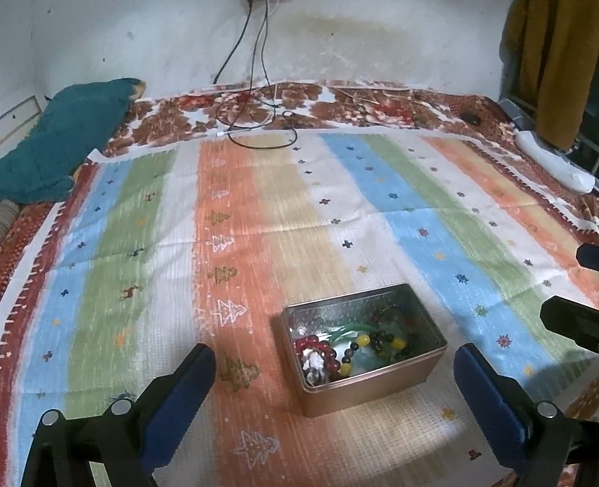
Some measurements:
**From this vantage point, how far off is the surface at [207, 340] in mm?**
306 millimetres

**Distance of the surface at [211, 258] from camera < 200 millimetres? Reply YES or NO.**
NO

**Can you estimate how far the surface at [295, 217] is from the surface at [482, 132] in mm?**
952 millimetres

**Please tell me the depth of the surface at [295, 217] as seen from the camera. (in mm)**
494 millimetres

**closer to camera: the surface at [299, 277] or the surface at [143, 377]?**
the surface at [143, 377]

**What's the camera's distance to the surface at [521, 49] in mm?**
833 millimetres

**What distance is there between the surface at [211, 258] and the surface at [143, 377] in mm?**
195 millimetres

